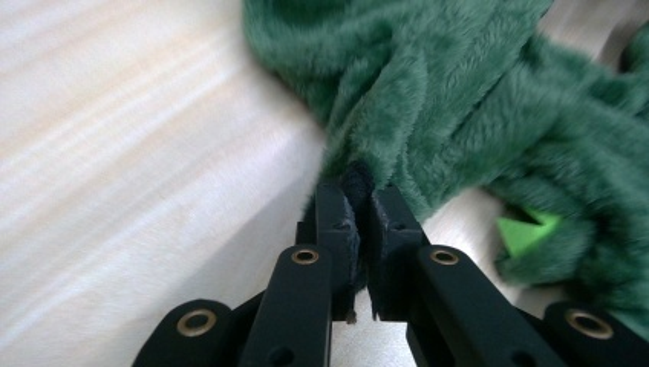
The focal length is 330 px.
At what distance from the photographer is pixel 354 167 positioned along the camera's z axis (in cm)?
9.3

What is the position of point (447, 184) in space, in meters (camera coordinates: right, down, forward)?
(0.042, 0.000, 0.115)

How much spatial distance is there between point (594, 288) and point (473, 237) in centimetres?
3.7

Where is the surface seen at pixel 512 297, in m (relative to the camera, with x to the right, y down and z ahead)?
(0.064, 0.039, 0.112)

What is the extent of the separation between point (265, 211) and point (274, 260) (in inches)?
0.70

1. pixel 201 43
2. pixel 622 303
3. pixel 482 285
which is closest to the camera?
pixel 482 285

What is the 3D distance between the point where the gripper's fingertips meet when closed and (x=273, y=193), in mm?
30

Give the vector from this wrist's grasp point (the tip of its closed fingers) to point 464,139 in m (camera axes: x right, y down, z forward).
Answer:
(0.038, -0.023, 0.000)

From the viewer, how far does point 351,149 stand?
0.098 m

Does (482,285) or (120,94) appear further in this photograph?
(120,94)

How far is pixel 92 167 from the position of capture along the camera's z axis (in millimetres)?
116

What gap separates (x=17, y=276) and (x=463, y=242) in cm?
14.3

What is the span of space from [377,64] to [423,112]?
0.074 ft

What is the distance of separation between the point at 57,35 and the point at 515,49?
0.572 feet

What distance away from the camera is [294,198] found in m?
0.123

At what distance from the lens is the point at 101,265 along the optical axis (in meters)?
0.105

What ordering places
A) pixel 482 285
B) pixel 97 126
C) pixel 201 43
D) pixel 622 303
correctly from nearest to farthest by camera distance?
pixel 482 285 < pixel 622 303 < pixel 97 126 < pixel 201 43

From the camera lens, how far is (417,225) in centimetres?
7.7

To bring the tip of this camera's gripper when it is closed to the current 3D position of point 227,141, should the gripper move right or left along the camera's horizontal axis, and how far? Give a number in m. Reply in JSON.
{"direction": "left", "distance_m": 0.047}

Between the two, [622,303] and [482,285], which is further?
[622,303]

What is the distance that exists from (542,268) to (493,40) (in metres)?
0.076

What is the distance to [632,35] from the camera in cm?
18.9

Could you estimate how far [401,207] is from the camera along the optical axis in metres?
0.083

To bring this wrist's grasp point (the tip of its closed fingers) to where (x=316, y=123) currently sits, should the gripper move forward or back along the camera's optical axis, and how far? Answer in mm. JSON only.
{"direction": "forward", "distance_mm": 20}

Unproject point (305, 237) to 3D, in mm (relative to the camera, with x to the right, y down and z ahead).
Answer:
(-5, 14, 84)

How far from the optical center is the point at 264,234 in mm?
117
